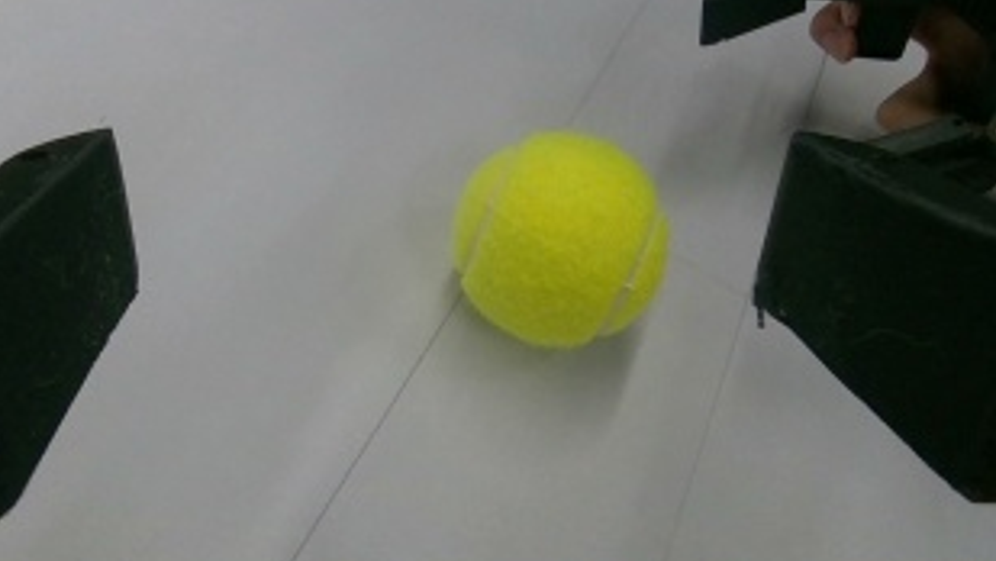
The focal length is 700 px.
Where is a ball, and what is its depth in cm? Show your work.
Position in the image: (559, 236)
Opposite edges: (562, 133), (562, 346)
Span in pixels = 346 - 133 = 213 px
True span: about 6.3 cm
Depth = focal length * true span / span in pixels = 700 * 6.3 / 213 = 20.7 cm
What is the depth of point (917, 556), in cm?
21.8
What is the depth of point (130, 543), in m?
0.182
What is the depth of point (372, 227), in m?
0.254
